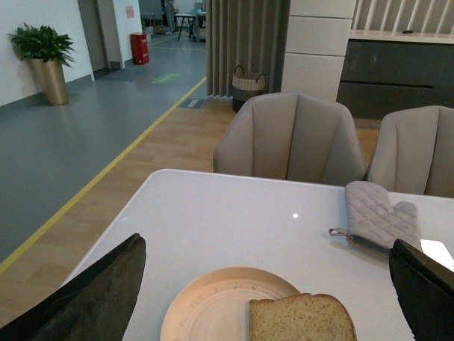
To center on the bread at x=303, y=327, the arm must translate right.
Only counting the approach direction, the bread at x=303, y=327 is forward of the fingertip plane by 17.1cm.
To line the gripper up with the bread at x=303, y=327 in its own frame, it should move 7.9cm to the right and 29.9cm down.
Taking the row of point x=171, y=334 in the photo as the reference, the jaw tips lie above it.
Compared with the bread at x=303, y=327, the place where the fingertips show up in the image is higher.
